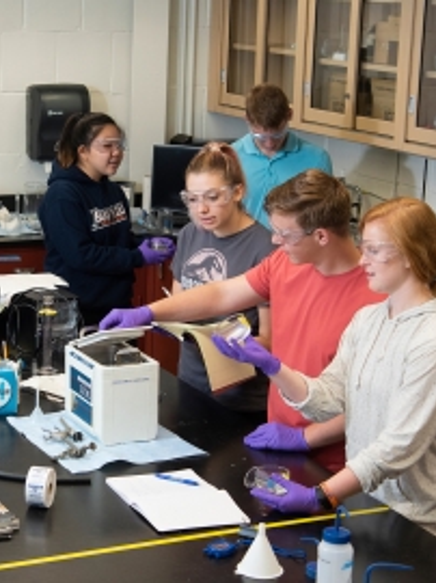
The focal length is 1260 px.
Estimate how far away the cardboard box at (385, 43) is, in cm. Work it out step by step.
Edge pixels: (389, 15), (385, 64)
Actual size: about 18.3 cm
Apparent size = sqrt((389 - 385)^2 + (64 - 15)^2) = 49 px
Depth = focal length * actual size / apparent size = 1260 * 18.3 / 49 = 470.6 cm
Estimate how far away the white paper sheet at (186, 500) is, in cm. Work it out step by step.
Edge pixels: (105, 479), (249, 521)
Actual size: about 30.7 cm
Apparent size = sqrt((249 - 105)^2 + (521 - 479)^2) = 150 px
Depth = focal length * actual size / apparent size = 1260 * 30.7 / 150 = 257.9 cm
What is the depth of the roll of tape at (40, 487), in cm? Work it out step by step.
Edge pixels: (40, 466), (40, 507)
Actual size: about 8.5 cm
Apparent size = 507 - 466 = 41 px
Depth = focal length * actual size / apparent size = 1260 * 8.5 / 41 = 261.2 cm
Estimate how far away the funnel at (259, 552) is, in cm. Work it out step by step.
Edge pixels: (259, 523), (259, 581)
Actual size: about 10.4 cm
Apparent size = 581 - 523 = 58 px
Depth = focal length * actual size / apparent size = 1260 * 10.4 / 58 = 225.9 cm
